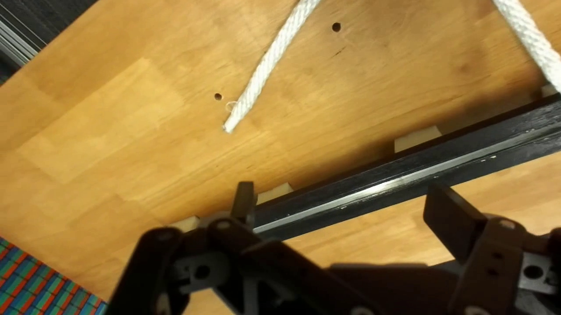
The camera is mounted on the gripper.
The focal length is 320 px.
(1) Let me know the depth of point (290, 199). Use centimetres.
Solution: 41.4 cm
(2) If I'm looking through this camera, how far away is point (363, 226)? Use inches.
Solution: 20.3 in
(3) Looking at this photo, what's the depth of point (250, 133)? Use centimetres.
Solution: 42.4 cm
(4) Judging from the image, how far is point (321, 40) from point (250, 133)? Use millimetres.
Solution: 148 mm
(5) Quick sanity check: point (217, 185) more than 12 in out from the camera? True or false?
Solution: True
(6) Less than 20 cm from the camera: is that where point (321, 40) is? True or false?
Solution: False
